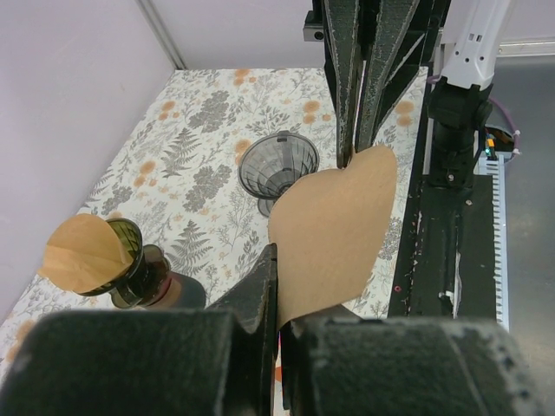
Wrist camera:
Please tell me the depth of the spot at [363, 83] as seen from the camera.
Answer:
157 millimeters
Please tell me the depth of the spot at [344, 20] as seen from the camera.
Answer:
151 millimeters
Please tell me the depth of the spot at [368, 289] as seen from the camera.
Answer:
527 millimeters
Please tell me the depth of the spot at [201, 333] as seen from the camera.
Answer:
33 millimeters
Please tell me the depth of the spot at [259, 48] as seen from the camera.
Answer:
920 millimeters
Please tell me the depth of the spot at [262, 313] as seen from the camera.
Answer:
76 millimeters
